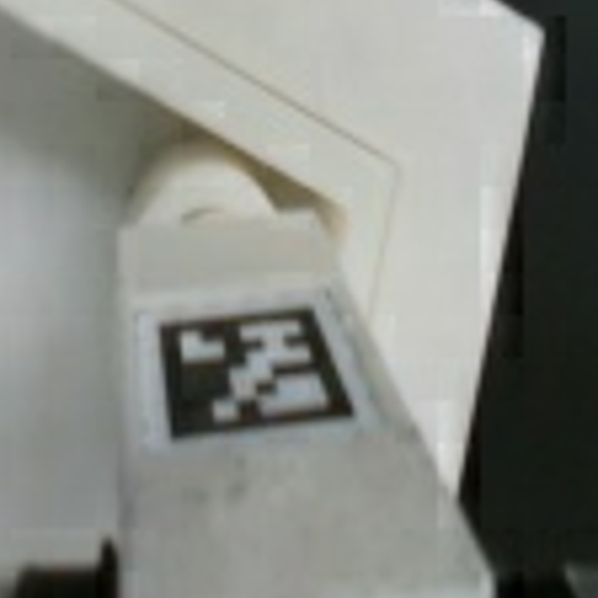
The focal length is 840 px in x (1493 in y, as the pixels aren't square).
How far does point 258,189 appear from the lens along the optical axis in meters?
0.143

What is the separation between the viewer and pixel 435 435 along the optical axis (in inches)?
5.92

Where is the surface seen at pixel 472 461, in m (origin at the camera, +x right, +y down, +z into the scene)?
(0.036, 0.019, 0.184)

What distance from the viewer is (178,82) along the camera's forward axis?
134 mm

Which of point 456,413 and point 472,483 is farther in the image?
point 472,483

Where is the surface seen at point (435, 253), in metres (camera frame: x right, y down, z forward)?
(0.023, -0.004, 0.146)

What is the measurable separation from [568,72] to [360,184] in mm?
60

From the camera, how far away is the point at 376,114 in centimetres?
14.1

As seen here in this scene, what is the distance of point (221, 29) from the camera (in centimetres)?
13.4

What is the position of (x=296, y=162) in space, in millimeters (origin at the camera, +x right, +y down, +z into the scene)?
(0, -13, 140)

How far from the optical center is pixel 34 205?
0.518ft

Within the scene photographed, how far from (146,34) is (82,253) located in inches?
1.52

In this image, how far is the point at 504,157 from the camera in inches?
5.79

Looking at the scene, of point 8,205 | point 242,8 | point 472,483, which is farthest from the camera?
point 472,483

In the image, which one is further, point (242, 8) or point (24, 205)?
point (24, 205)

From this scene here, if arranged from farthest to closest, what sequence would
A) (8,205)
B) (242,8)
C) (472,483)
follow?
(472,483), (8,205), (242,8)

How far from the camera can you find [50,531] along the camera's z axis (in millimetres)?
166

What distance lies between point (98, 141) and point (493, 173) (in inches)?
2.86

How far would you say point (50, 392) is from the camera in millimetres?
163

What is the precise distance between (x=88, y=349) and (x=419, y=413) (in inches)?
2.51

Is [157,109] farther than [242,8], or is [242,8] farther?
[157,109]

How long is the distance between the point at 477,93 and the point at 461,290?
19 mm

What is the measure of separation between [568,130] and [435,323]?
0.051 metres
